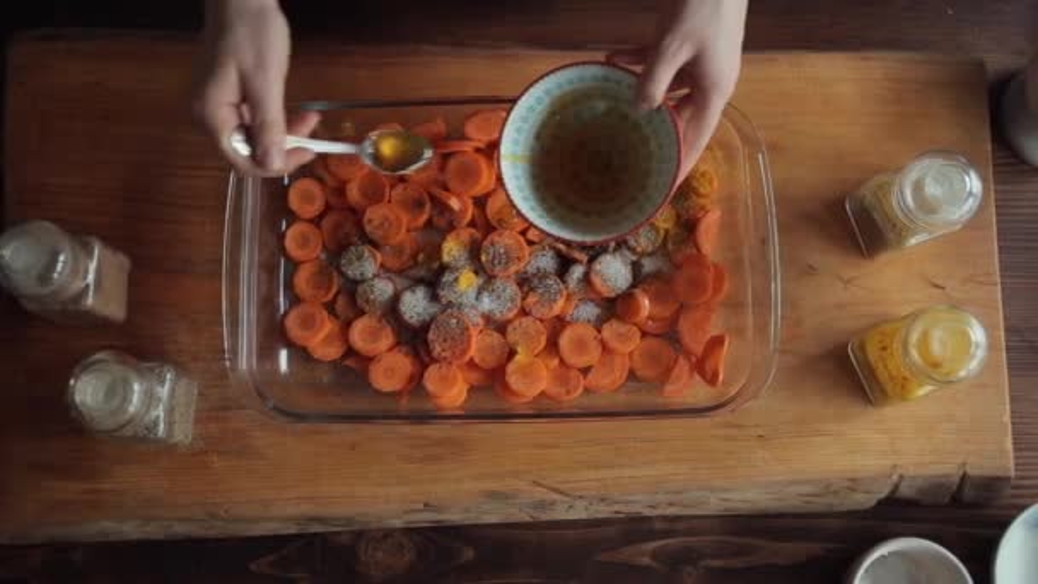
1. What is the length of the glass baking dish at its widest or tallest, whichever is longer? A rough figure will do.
37 centimetres
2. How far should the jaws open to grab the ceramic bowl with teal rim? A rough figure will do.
11 centimetres
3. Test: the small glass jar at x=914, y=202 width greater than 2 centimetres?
Yes
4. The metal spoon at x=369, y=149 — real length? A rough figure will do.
13 centimetres
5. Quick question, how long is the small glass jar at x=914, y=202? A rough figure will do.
9 centimetres
